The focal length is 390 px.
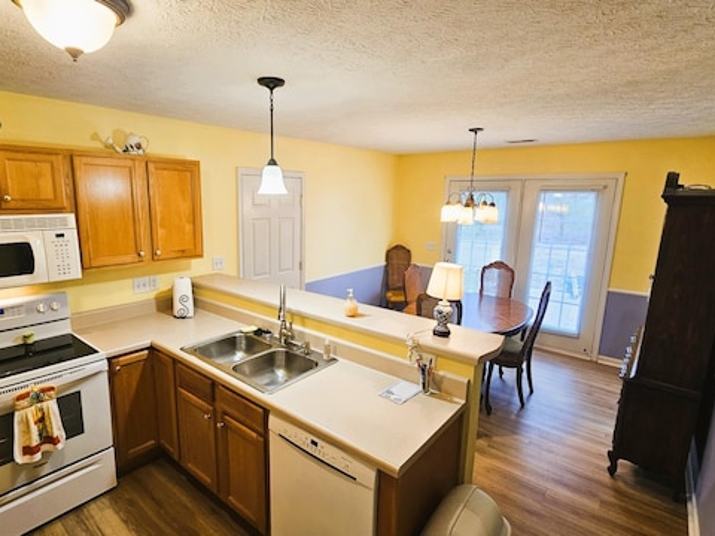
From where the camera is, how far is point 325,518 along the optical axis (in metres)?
1.65

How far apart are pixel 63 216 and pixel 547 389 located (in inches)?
168

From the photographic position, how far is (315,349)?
93.0 inches

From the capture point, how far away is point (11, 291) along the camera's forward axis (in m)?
2.22

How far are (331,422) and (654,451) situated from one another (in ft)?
7.51

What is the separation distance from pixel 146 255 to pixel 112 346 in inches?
27.2

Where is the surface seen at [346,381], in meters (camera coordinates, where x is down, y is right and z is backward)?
(0.58, -0.07, -2.00)

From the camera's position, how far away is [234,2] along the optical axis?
1.26 metres

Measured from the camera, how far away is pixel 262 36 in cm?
152

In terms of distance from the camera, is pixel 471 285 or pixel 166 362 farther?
pixel 471 285

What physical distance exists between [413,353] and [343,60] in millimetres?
1433

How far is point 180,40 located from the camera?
60.3 inches

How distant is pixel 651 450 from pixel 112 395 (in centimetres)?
341

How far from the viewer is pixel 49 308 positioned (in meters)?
2.34

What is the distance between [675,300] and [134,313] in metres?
3.62

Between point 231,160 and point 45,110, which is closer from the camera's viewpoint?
point 45,110

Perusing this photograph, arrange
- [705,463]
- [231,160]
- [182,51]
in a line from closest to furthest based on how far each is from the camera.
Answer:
[182,51] < [705,463] < [231,160]

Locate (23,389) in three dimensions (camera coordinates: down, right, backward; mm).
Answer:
(623, -1719, -1837)

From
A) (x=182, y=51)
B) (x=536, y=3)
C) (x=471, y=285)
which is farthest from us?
(x=471, y=285)

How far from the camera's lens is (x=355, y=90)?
90.3 inches

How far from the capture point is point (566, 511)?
245 centimetres

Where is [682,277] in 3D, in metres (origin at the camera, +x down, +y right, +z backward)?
(0.06, 1.88, -2.49)

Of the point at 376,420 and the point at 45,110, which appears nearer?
the point at 376,420
